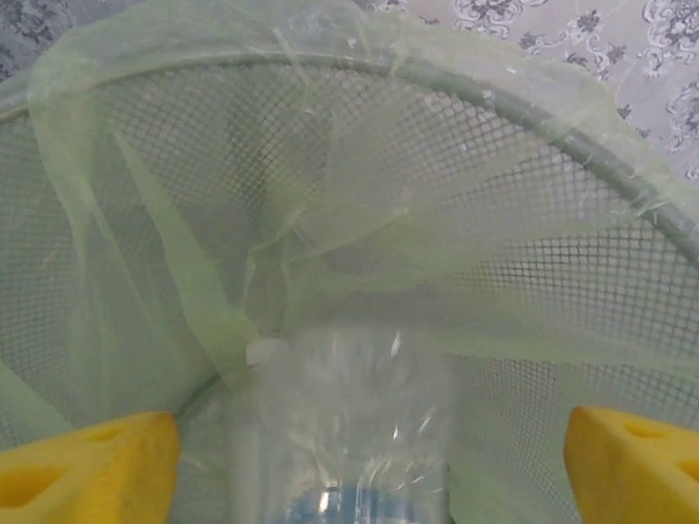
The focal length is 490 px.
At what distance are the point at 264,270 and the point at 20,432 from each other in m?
0.120

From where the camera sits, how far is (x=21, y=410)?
7.38 inches

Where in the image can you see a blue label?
[348, 523]

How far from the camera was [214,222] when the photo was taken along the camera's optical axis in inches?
8.40

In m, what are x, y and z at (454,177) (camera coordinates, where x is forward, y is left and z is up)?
(0.167, -0.036, 0.029)

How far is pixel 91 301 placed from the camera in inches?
7.85

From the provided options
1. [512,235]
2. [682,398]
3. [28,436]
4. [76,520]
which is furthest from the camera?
[28,436]

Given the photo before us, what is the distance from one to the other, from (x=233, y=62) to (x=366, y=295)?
12.7 cm

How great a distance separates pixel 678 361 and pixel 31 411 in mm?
225

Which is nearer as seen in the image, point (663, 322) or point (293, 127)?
point (663, 322)

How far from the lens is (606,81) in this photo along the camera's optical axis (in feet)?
1.022

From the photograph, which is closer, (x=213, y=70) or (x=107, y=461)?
(x=107, y=461)

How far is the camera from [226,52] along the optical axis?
0.146 meters

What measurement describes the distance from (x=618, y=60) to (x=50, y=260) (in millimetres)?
324

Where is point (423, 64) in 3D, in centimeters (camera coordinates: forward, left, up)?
(14.6, -2.2, 6.0)

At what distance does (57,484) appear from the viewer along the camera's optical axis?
6.6 cm

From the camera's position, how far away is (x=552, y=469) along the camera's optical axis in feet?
0.636

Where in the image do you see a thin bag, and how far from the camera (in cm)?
[333,178], 19.1 cm

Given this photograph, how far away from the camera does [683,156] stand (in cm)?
36.5
